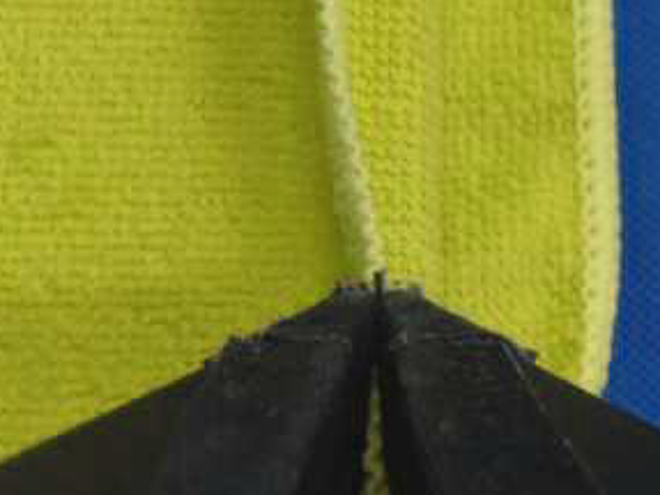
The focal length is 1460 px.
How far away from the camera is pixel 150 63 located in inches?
7.55

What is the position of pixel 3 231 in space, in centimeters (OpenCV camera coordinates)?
(-4.1, -0.2, 18.6)

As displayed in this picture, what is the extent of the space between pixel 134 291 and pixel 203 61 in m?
0.03

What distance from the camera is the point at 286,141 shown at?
0.617ft

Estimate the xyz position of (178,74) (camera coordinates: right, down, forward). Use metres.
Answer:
(-0.020, -0.022, 0.191)

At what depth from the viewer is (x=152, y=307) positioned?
184 mm

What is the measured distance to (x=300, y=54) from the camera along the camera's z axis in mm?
191

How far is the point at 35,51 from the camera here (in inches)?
7.57

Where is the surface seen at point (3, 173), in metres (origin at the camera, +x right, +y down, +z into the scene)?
(-0.042, -0.009, 0.188)

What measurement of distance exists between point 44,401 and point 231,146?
0.131 feet

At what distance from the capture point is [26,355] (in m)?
0.18

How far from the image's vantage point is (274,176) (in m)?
0.19

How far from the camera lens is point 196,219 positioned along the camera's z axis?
0.19 meters

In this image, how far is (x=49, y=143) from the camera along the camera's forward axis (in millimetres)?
189

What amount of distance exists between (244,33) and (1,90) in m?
0.03
